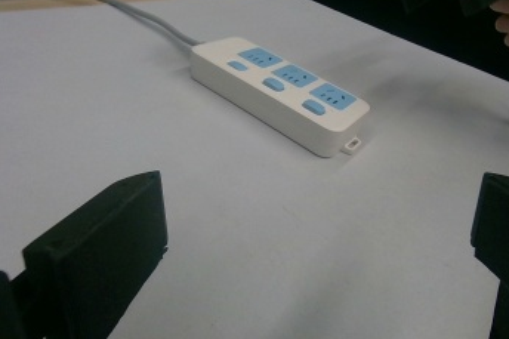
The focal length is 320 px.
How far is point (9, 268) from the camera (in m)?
0.151
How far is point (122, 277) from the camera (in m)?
0.066
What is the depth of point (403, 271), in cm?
19.7
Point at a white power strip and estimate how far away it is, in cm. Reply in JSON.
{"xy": [312, 111], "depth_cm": 25.7}
